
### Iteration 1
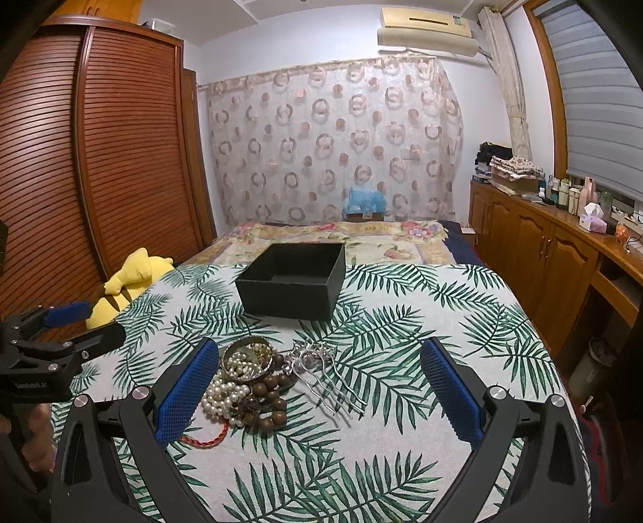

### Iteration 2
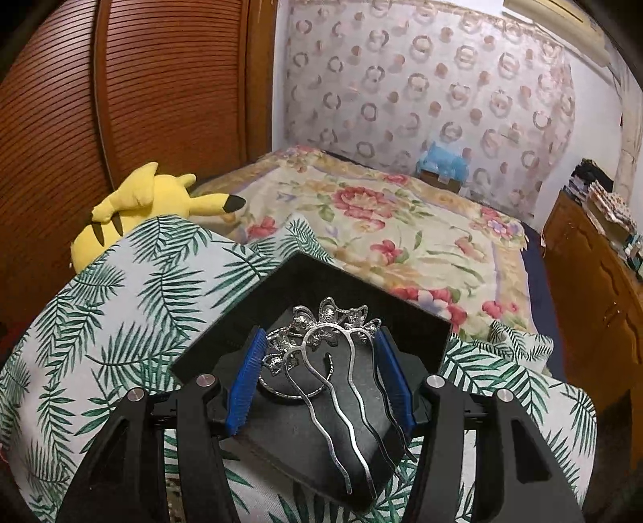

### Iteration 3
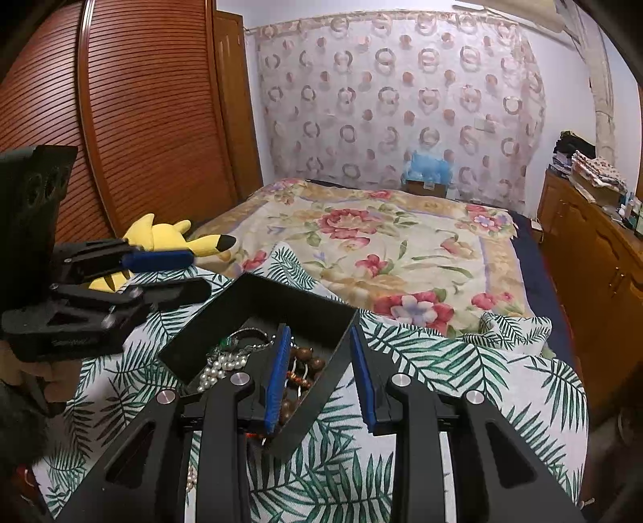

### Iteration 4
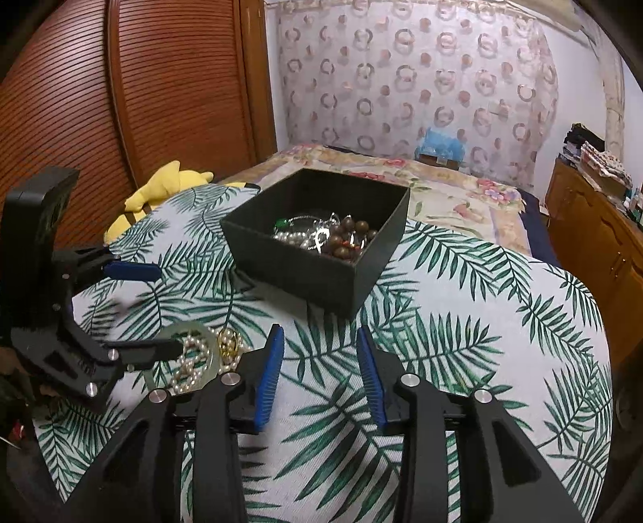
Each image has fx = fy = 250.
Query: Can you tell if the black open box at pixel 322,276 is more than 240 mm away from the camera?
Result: no
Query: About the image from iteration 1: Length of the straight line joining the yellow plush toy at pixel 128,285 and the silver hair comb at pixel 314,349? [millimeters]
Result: 711 mm
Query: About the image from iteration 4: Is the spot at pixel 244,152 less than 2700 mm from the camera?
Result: yes
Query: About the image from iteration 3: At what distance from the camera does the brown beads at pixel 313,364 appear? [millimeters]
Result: 197 mm
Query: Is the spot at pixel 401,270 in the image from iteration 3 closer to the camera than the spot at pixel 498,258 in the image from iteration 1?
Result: yes
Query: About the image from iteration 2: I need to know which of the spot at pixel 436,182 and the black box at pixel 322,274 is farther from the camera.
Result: the spot at pixel 436,182
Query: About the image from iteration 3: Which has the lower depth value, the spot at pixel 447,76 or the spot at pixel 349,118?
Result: the spot at pixel 447,76
